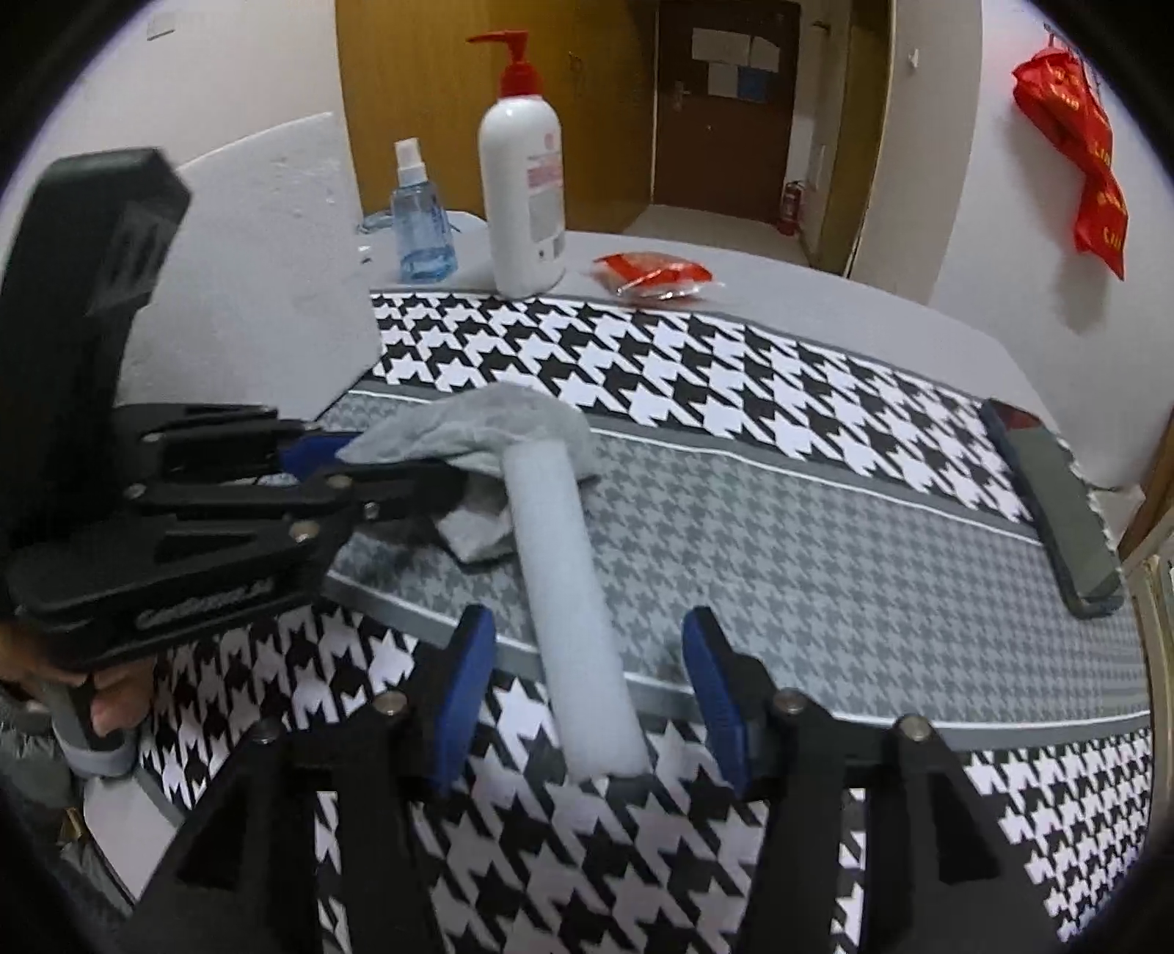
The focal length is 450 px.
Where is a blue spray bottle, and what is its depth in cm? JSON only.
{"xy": [417, 213], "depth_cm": 28.9}
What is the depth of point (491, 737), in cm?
12.0
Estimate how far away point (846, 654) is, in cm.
13.2
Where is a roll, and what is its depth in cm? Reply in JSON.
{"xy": [601, 737], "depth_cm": 11.2}
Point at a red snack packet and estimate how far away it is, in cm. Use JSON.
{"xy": [658, 276], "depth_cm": 26.9}
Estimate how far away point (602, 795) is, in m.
0.109
